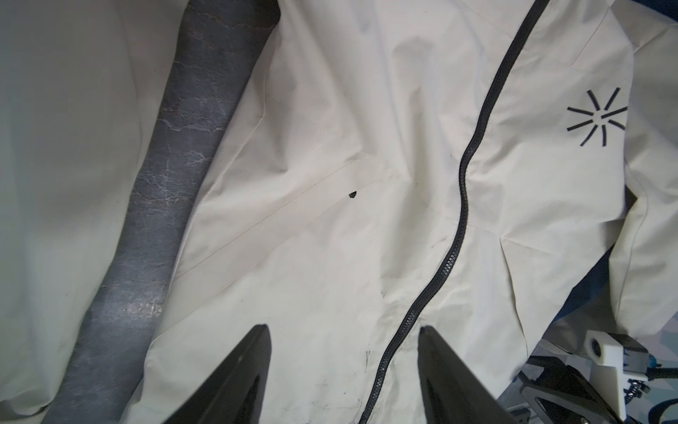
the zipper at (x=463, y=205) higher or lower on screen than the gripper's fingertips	higher
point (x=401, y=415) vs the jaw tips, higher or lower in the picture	lower
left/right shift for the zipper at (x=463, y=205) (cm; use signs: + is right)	11.7
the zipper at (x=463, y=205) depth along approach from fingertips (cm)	14.4
